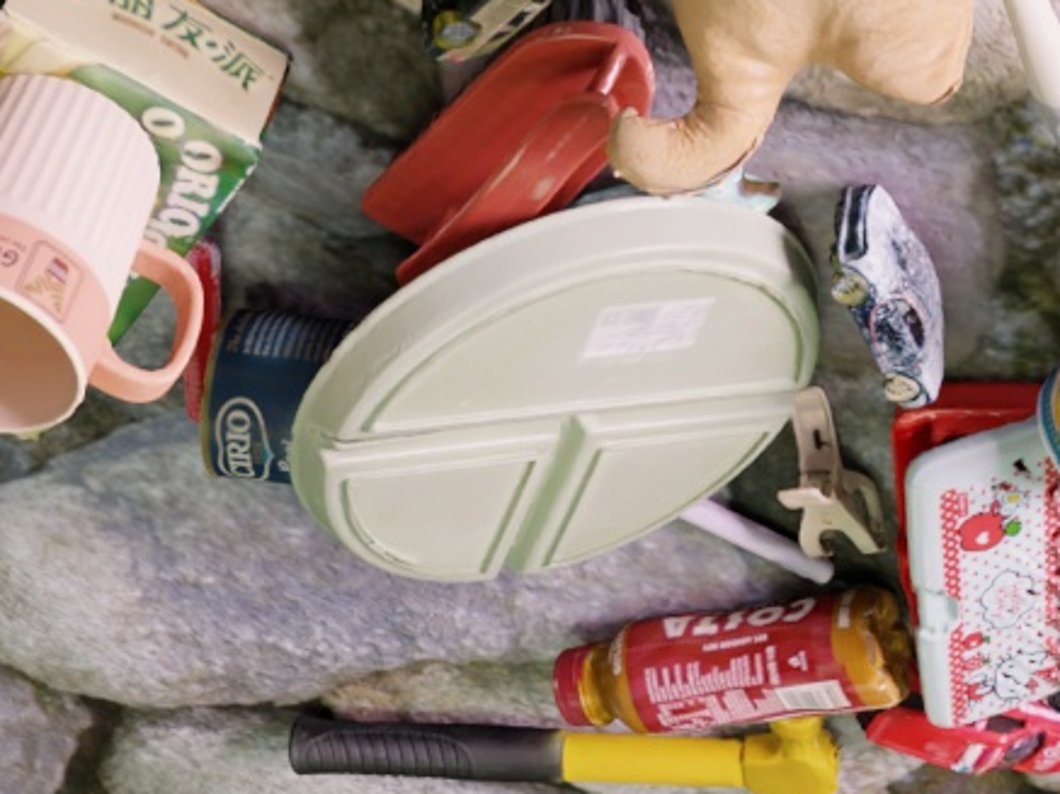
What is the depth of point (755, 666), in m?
1.060
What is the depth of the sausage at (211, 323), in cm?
97.9
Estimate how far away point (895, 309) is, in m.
0.880
